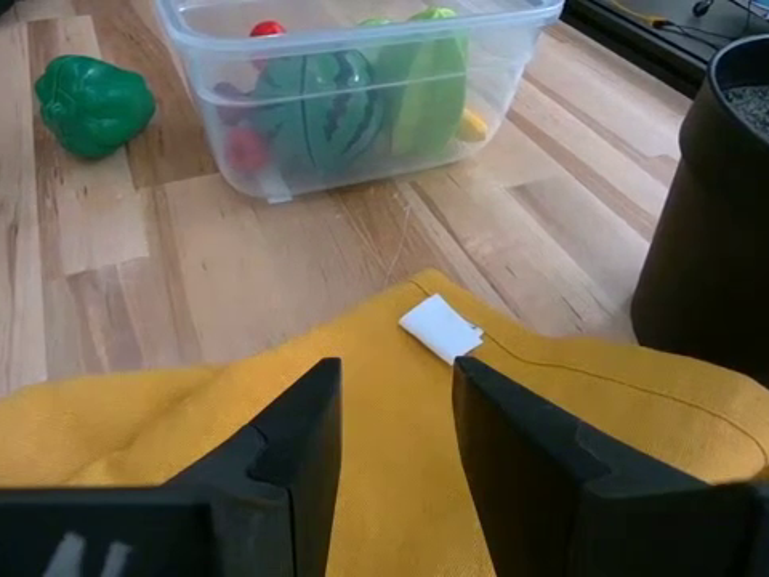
To fit around the small white tag seen at 449,335, the fingers should spread 1 inch.
To fit around the green toy pepper seen at 96,98, the fingers should spread 2 inches.
The dark pot sits 6 inches from the camera.
Between the green toy pepper seen at 96,98 and the small white tag seen at 449,335, the object deeper in the scene is the green toy pepper.
